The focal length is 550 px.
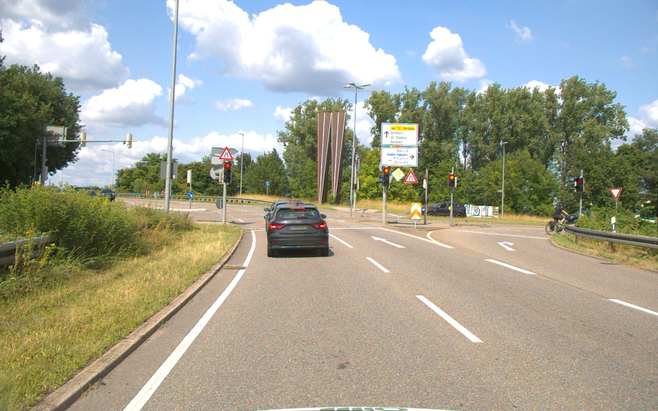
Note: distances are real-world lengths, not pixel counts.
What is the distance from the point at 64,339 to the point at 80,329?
490 mm

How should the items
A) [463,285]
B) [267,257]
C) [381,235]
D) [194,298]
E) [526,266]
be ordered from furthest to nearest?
1. [381,235]
2. [267,257]
3. [526,266]
4. [463,285]
5. [194,298]

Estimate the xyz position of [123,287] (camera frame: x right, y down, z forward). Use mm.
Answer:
(-3210, 1239, 8442)

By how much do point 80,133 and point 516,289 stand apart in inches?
1994

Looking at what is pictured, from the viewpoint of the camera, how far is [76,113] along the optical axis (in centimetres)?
6217

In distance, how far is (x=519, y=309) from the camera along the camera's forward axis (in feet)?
26.9

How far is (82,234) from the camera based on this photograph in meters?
9.91

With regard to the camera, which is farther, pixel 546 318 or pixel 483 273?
pixel 483 273

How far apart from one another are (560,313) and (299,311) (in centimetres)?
369

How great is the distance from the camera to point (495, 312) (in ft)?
26.0

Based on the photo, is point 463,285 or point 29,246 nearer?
point 29,246

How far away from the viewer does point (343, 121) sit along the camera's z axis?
242 ft

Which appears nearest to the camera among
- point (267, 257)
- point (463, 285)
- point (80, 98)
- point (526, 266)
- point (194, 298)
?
point (194, 298)

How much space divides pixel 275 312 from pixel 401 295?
7.92 feet

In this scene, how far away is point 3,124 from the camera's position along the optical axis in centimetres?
3782

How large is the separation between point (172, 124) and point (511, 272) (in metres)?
13.1

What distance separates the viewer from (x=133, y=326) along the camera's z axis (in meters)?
6.22

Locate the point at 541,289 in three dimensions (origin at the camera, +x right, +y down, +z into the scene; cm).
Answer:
(373, 151, 997)

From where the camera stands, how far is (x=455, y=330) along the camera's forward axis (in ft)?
22.3

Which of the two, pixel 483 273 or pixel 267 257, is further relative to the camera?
pixel 267 257

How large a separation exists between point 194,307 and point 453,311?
375 cm

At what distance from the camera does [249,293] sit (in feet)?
30.7

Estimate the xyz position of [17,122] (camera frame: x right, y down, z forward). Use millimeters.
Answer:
(-22097, -5337, 38630)
